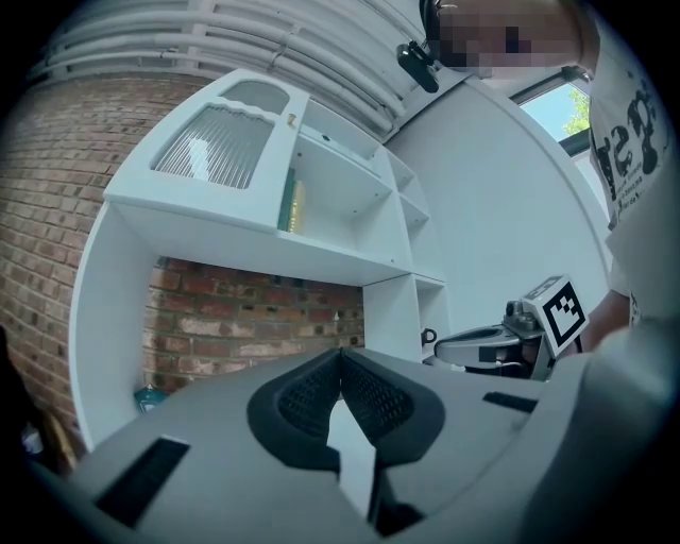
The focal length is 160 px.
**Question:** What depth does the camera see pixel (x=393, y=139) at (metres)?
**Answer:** 1.355m

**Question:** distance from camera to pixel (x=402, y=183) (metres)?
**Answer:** 0.898m

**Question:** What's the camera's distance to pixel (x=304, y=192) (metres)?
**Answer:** 0.447m

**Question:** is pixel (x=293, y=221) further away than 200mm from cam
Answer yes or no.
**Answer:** Yes

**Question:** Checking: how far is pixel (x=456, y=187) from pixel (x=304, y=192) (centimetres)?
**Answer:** 100.2cm

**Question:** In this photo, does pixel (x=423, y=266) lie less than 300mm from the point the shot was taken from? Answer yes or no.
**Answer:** No

